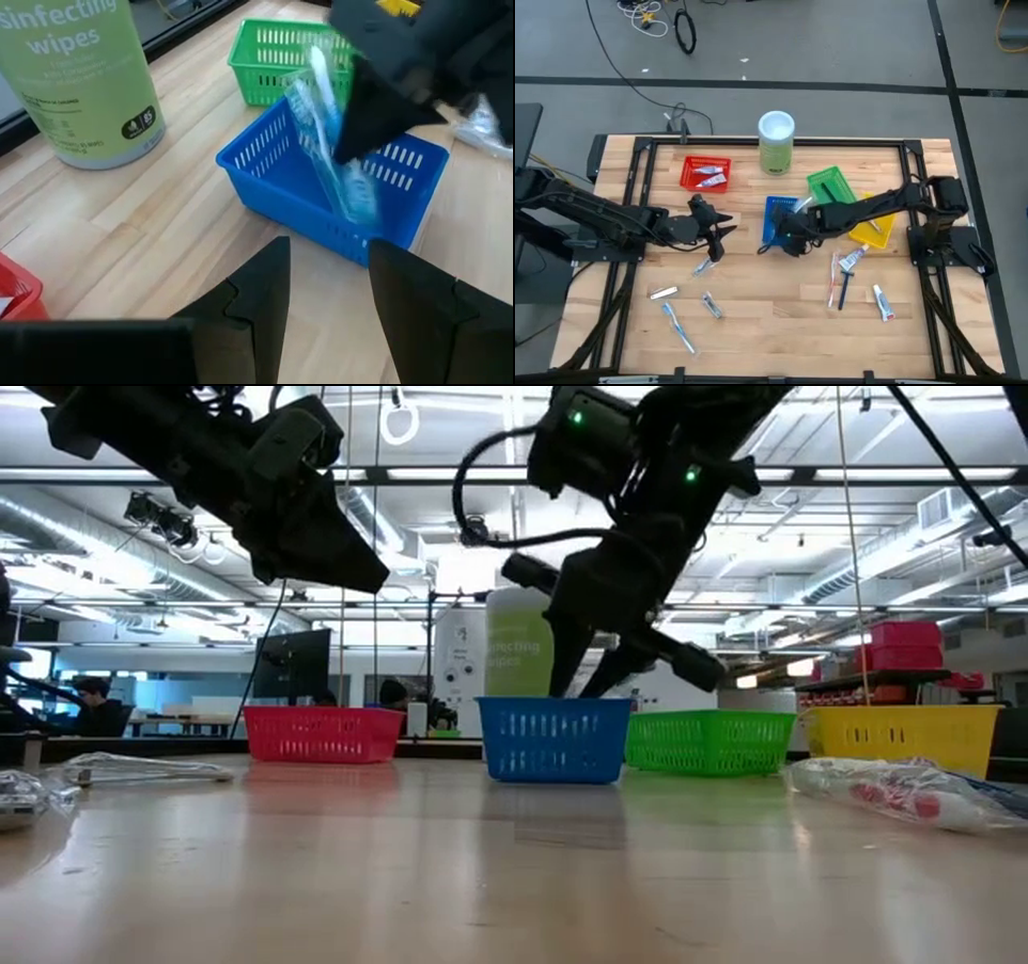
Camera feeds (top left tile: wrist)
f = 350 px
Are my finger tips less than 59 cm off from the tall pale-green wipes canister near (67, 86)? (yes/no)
yes
